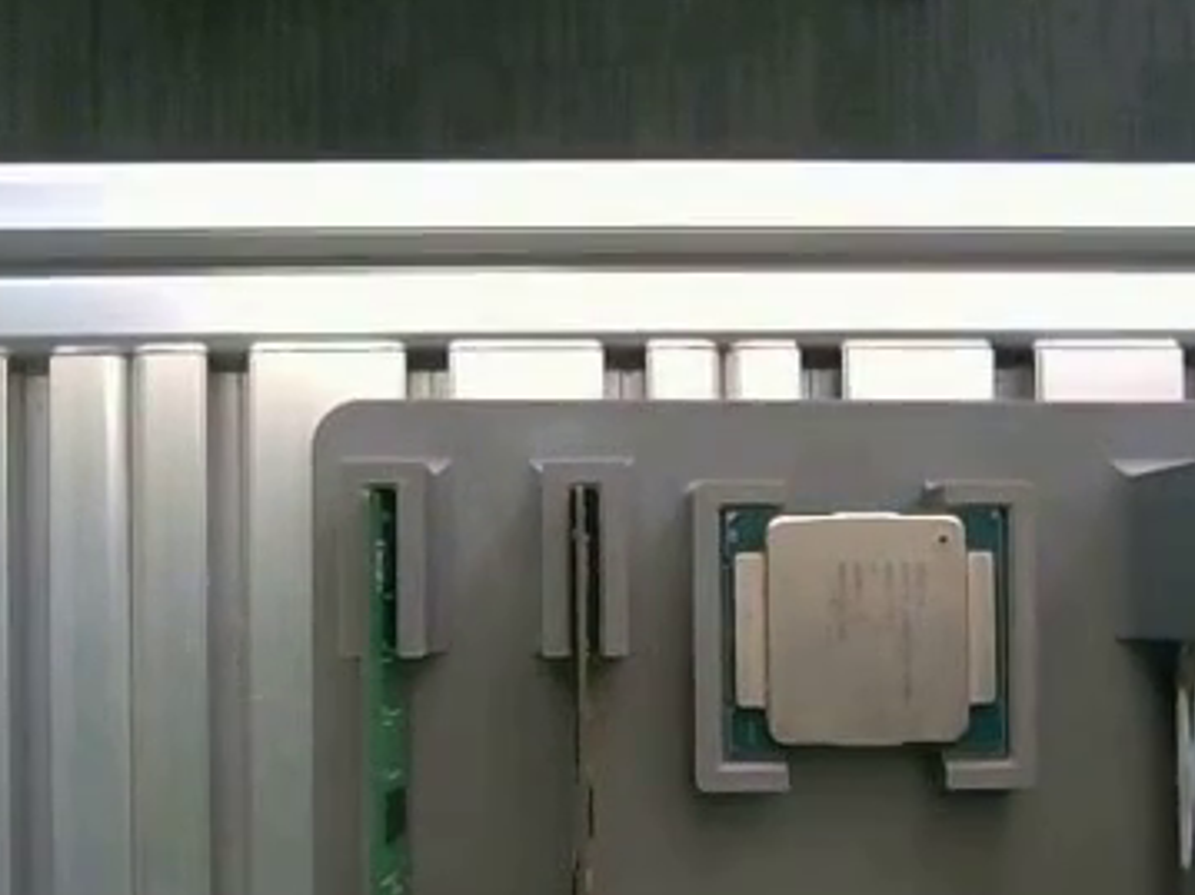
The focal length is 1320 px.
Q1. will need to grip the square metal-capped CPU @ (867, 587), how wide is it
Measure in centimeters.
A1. 3.8 centimeters

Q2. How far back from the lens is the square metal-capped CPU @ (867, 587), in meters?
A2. 0.244 meters

